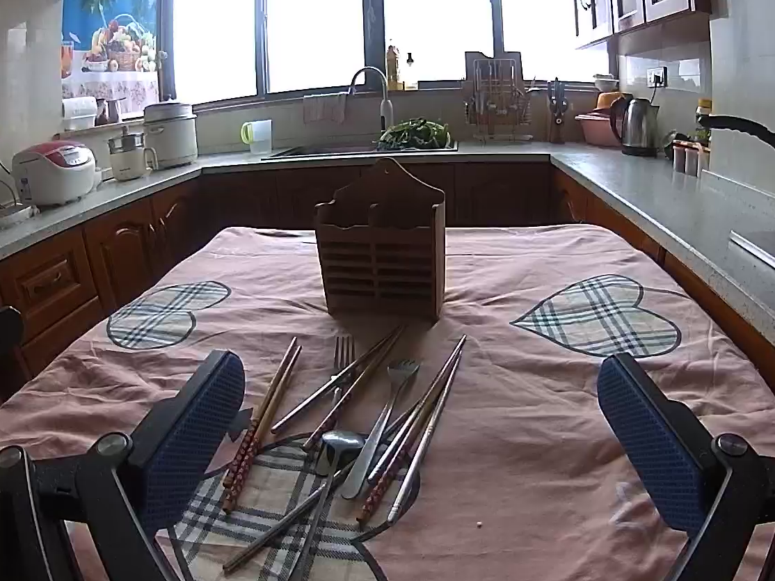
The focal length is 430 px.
- Were the photo printed and hung upside down on a wall, which of the spoon at pixel [311, 519] or the fork at pixel [342, 364] would be seen nearer the ceiling?
= the spoon
- With y pointing up, when moving the mouse from the spoon at pixel [311, 519] to the fork at pixel [342, 364], is the vertical offset positive or negative?
= positive
- Suppose you skip the spoon at pixel [311, 519] except when it is nearer the camera than the fork at pixel [342, 364]. Do you skip the spoon at pixel [311, 519]?
= no
